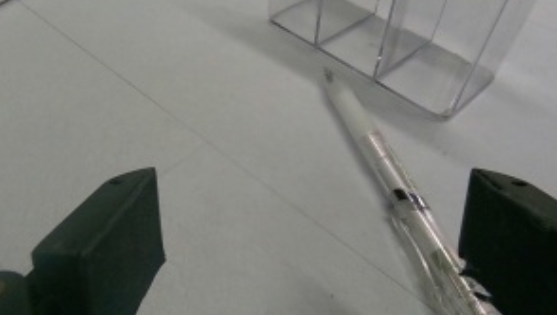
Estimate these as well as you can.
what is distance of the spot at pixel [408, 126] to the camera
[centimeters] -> 20.1 centimeters
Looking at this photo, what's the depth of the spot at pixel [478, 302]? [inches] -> 5.3 inches
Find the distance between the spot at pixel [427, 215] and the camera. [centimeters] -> 15.5 centimeters
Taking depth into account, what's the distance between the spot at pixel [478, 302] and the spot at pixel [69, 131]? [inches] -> 7.2 inches
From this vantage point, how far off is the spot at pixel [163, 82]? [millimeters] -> 215 millimeters
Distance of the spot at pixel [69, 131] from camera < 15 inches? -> Yes
